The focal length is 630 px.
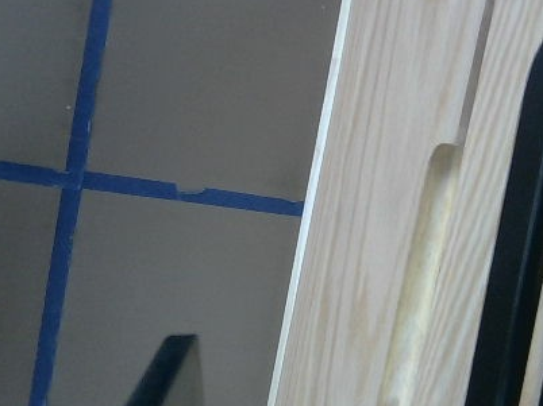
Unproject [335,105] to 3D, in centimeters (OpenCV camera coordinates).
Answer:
(3.7, -5.6, 36.2)

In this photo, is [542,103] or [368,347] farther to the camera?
[368,347]

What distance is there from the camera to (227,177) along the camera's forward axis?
1.234 ft

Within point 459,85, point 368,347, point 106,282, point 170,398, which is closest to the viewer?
point 170,398

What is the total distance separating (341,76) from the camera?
36.1 centimetres

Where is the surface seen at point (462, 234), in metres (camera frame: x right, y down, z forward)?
(0.070, 0.011, 0.225)

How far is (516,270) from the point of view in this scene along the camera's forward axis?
147mm

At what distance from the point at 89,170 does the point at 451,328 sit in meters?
0.220

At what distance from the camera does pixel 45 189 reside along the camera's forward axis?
35.4cm

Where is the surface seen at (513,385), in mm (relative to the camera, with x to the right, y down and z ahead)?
(59, 45, 150)

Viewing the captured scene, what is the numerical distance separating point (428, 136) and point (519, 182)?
0.109m

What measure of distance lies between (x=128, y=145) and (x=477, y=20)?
0.205 metres

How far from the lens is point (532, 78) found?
14.8 cm

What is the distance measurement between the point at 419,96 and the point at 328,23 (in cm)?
12.7

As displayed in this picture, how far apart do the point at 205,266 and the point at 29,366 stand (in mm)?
110

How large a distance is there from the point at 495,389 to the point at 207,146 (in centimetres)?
25.0

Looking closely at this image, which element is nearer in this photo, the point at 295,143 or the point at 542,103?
the point at 542,103

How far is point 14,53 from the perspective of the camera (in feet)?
1.111

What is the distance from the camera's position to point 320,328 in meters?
0.341

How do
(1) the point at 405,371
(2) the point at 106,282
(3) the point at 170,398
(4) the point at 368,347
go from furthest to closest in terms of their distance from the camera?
(2) the point at 106,282, (4) the point at 368,347, (1) the point at 405,371, (3) the point at 170,398

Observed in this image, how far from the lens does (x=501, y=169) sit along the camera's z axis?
20.6 cm

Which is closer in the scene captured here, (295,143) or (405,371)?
(405,371)

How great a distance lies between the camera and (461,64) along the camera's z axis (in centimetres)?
23.8
